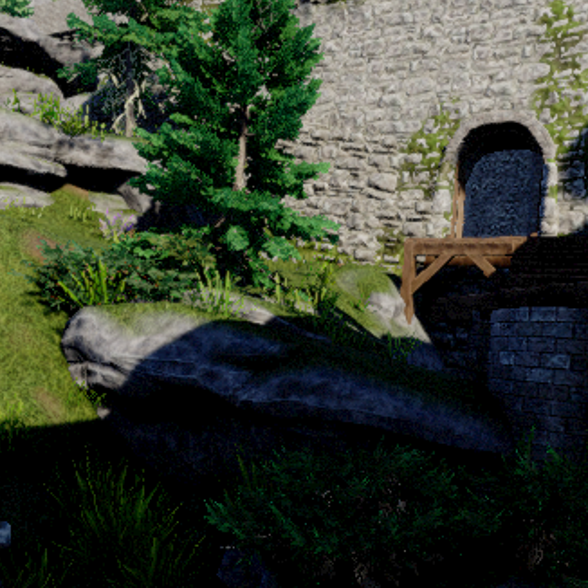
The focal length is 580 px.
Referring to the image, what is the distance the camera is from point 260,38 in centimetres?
1230

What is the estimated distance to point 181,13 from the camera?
65.2 ft

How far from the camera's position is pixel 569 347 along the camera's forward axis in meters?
6.42

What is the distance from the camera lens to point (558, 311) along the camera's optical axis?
6.55 meters

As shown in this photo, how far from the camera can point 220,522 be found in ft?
16.2

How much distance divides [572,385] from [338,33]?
17080mm

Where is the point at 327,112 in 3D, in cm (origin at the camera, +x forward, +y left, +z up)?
(2012, -127, 601)

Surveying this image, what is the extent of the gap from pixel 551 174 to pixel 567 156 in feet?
2.36

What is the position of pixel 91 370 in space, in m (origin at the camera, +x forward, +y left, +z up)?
(8.15, 2.65, -1.07)

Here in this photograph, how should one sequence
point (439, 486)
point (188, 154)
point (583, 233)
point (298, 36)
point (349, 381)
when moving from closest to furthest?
point (439, 486) → point (349, 381) → point (188, 154) → point (298, 36) → point (583, 233)

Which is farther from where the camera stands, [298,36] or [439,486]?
[298,36]

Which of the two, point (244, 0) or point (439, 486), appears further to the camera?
point (244, 0)

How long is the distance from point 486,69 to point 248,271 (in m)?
10.6

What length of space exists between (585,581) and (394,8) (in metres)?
19.2

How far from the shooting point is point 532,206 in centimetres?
2356

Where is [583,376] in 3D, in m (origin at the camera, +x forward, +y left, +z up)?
(6.30, -3.40, -0.97)

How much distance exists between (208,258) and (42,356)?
10.1 ft

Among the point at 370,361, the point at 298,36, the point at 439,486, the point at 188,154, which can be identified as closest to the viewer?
the point at 439,486

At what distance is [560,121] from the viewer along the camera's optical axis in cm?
1609

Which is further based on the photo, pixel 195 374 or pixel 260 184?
pixel 260 184

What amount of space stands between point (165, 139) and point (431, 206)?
9.50m

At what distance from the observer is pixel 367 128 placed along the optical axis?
63.2 feet

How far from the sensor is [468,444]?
6.68m
